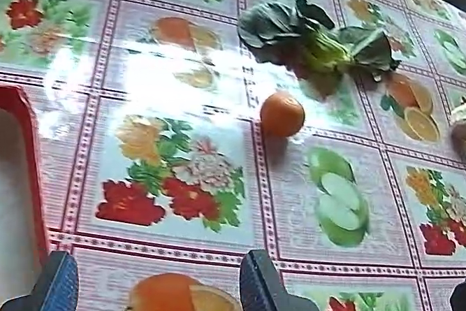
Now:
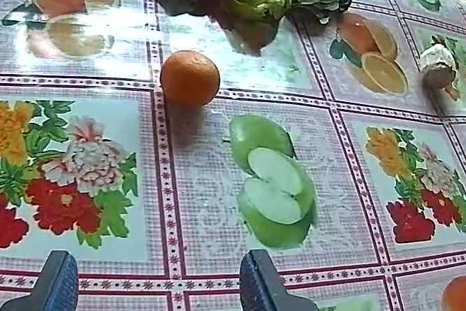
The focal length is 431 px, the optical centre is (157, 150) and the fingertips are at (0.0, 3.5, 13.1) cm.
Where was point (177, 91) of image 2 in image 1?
[273, 124]
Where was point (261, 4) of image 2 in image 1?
[332, 61]
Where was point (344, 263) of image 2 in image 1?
[389, 263]
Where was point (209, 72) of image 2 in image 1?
[299, 112]
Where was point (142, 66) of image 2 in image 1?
[242, 101]
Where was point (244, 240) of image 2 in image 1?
[320, 238]
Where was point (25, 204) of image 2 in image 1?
[162, 195]
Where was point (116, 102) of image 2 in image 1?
[225, 127]
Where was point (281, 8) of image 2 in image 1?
[346, 66]
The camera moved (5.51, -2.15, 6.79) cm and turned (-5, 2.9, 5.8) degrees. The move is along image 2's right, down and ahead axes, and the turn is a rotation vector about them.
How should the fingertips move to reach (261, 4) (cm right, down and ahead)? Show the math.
In image 1: (332, 61)
Lens distortion: too large to triangulate
Depth ≈ 30.8 cm
Right of the camera ≈ 7.9 cm
Down from the camera ≈ -11.1 cm
From the fingertips = (right, down, depth) - fingertips = (7.9, -11.1, 30.8) - (0.0, 3.5, 13.1) = (7.9, -14.6, 17.7) cm
Would the fingertips close on that exact spot? no
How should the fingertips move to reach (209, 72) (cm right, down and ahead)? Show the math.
In image 1: (299, 112)
Lens distortion: too large to triangulate
Depth ≈ 24.0 cm
Right of the camera = (x - centre x) × depth / focal length = (209 - 157) × 24.0 / 431 = 2.9 cm
Down from the camera = (y - centre y) × depth / focal length = (72 - 150) × 24.0 / 431 = -4.3 cm
From the fingertips = (right, down, depth) - fingertips = (2.9, -4.3, 24.0) - (0.0, 3.5, 13.1) = (2.9, -7.8, 10.9) cm
Would the fingertips close on that exact spot? no
